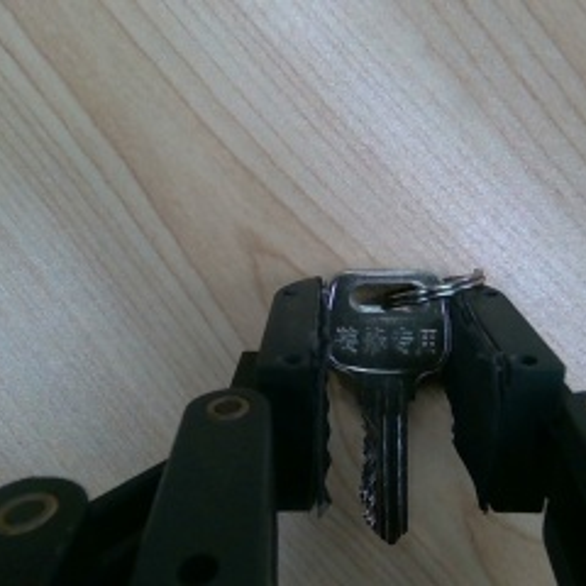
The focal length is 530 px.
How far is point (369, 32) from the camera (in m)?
0.113
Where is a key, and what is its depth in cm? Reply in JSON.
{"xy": [389, 343], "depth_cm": 8.3}
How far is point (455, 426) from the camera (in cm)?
8.8
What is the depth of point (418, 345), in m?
0.082
